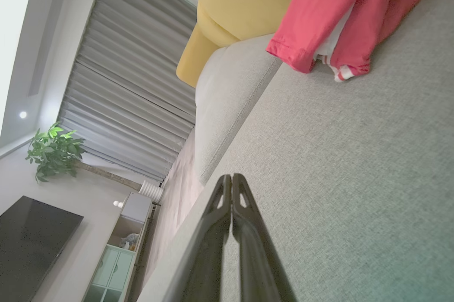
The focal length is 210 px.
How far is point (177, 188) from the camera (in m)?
2.689
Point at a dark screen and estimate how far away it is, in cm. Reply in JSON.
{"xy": [9, 246], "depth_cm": 190.5}
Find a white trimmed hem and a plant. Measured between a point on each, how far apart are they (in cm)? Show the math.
White trimmed hem: at (329, 46), depth ~ 19.9 cm
Plant: at (54, 151), depth ~ 279.9 cm
Offset across the image ~ 245.5 cm
Depth offset = 279.9 - 19.9 = 260.0 cm
Straight-line distance = sqrt(offset across the image**2 + depth offset**2) = sqrt(245.5**2 + 260.0**2) = 357.6 cm
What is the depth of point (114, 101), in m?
3.431
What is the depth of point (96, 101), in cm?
339.4
